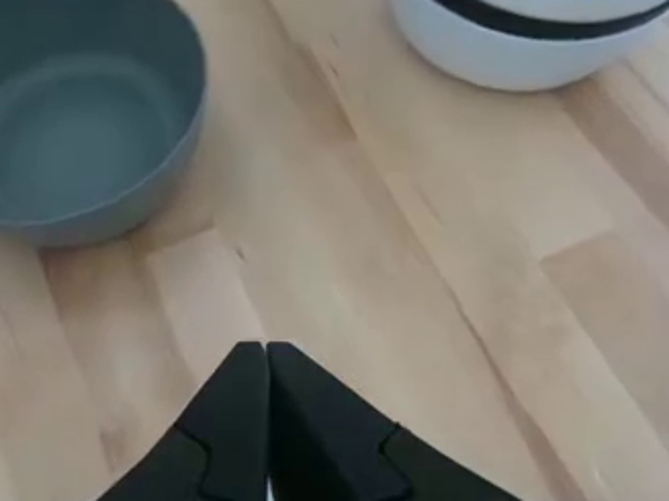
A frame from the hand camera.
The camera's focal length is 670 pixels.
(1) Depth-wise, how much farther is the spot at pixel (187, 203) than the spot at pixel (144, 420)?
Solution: 5.2 cm
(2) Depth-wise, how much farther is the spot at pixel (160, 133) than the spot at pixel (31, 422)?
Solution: 7.0 cm
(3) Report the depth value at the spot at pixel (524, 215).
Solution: 36.5 cm
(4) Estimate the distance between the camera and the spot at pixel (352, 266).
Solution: 34.4 cm
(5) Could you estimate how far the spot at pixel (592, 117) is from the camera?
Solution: 39.5 cm
